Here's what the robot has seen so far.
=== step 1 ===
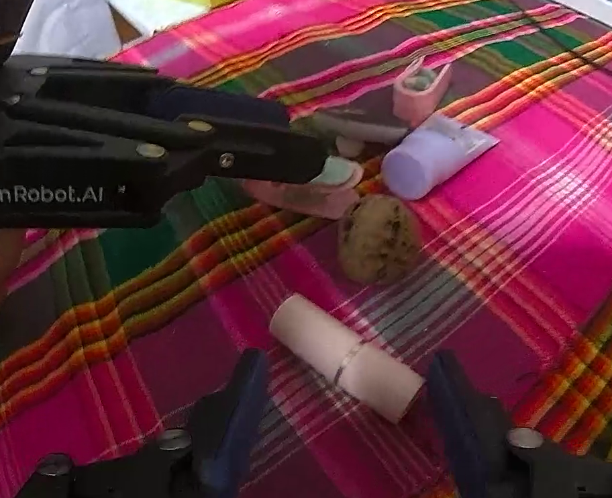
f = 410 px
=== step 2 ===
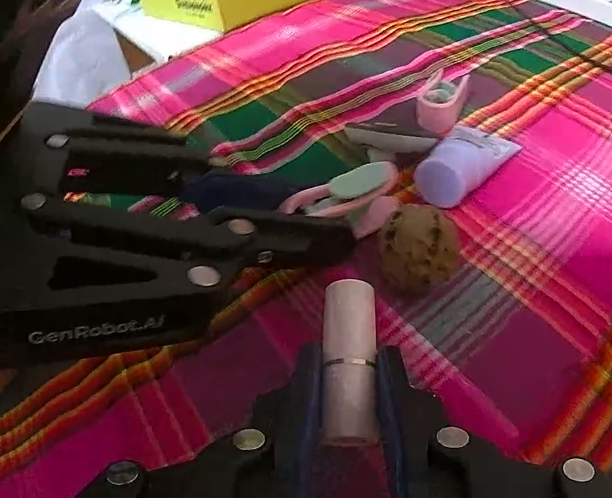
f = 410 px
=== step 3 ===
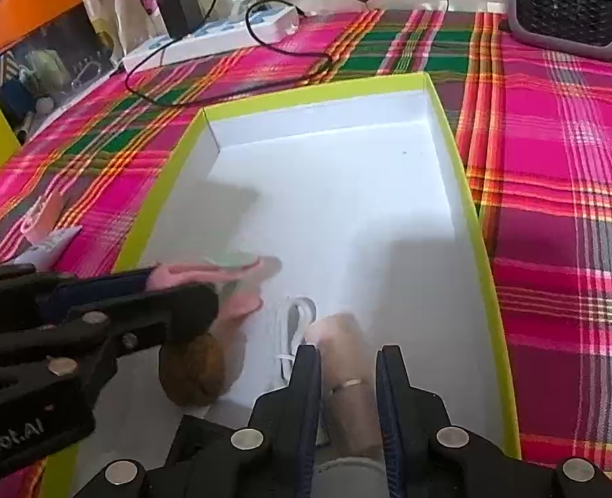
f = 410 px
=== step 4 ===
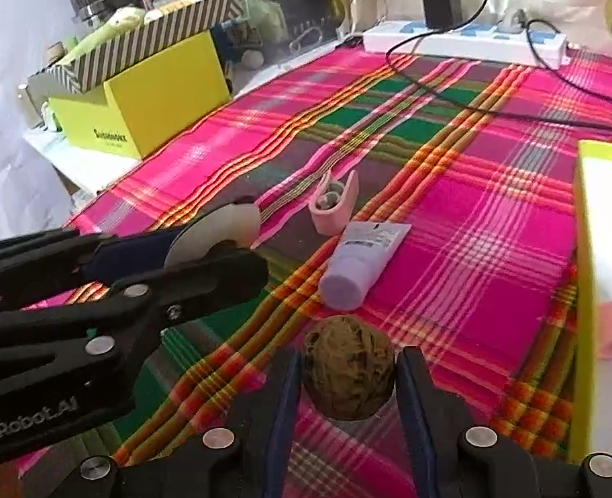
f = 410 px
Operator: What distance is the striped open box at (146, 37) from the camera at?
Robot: 37.1 centimeters
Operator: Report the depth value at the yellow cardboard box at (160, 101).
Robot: 40.9 centimeters
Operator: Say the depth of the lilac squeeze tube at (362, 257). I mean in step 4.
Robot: 19.8 centimeters
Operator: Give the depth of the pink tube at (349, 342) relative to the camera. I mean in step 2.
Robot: 11.6 centimeters
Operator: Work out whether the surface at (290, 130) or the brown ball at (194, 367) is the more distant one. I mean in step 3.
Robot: the surface at (290, 130)
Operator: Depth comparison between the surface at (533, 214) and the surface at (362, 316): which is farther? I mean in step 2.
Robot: the surface at (533, 214)
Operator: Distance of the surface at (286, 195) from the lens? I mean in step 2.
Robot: 15.8 centimeters
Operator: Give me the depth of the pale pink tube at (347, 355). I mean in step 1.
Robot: 11.8 centimeters
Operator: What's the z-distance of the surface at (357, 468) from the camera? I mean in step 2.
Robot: 11.2 centimeters
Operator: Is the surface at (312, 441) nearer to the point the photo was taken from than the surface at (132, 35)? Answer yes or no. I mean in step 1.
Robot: yes
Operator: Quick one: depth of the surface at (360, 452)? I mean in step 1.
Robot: 11.3 centimeters
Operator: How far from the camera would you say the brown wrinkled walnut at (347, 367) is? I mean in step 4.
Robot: 11.0 centimeters
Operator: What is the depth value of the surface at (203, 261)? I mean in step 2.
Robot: 11.0 centimeters
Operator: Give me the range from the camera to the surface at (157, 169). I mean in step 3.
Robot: 29.2 centimeters
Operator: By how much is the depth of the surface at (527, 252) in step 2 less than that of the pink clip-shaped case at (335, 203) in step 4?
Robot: 10.1 centimeters
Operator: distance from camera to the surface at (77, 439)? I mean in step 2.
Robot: 13.0 centimeters
